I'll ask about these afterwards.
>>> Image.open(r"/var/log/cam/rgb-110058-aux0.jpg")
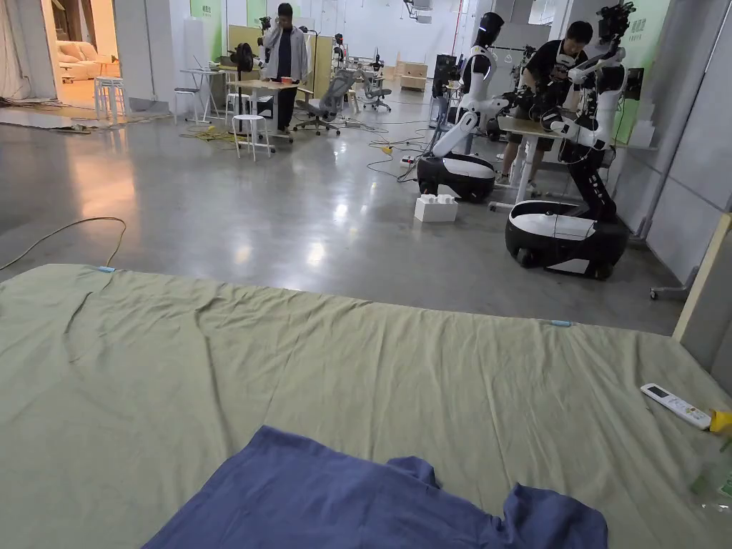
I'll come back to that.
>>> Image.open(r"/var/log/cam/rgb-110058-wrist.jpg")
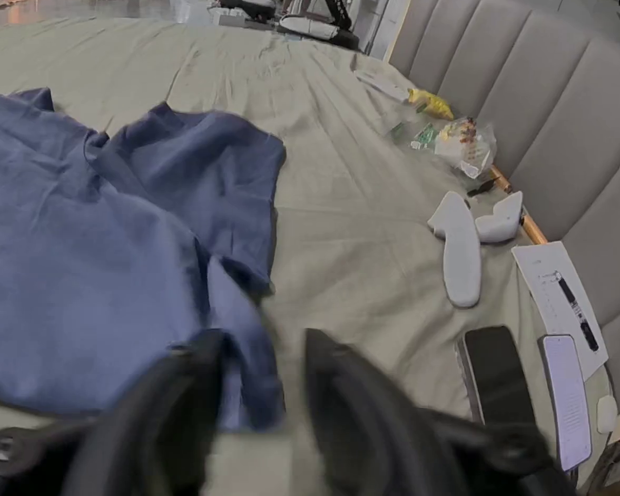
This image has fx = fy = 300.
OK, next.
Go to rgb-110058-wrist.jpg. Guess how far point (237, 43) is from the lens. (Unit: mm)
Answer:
585 mm or so.
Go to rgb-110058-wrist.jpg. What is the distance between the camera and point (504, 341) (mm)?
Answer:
It's about 252 mm away.
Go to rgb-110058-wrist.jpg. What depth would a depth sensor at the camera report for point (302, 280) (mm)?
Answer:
The depth is 235 mm.
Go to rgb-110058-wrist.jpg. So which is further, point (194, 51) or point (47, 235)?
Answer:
I think point (194, 51).
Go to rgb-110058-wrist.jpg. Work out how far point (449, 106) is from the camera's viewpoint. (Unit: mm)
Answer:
Roughly 612 mm from the viewpoint.
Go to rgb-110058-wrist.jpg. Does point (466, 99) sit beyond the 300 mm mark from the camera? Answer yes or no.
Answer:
Yes.
